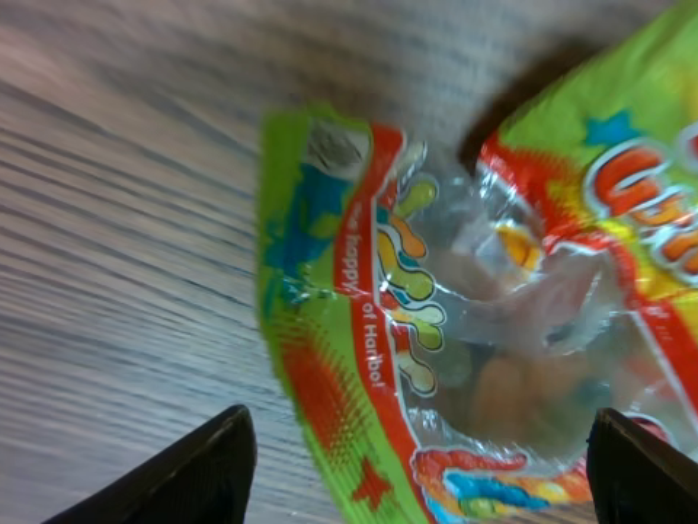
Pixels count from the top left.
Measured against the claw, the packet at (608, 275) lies right.
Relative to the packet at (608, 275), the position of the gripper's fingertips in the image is lower.
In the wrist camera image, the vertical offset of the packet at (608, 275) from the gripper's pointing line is 1.7 centimeters up.
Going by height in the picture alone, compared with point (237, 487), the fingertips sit higher.
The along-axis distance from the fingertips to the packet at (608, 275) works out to 3.8 centimeters.
